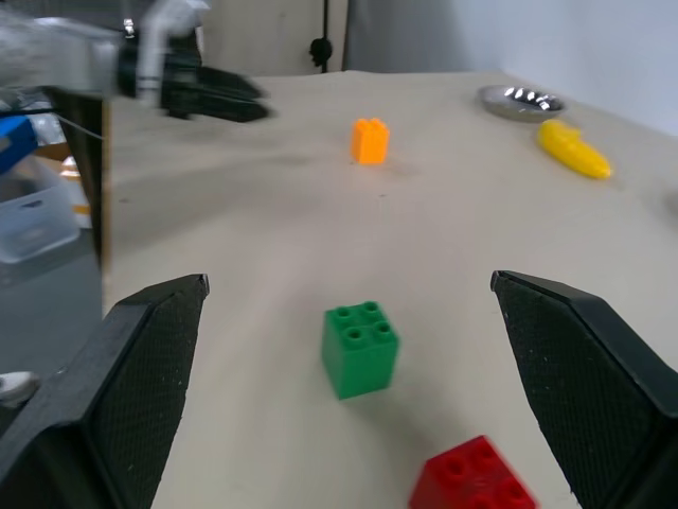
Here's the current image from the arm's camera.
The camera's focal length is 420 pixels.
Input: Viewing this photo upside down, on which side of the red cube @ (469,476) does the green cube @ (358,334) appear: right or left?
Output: Right
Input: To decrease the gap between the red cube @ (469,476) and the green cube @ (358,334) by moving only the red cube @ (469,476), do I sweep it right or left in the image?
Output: Left
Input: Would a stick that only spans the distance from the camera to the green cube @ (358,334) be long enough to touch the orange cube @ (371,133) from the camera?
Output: No
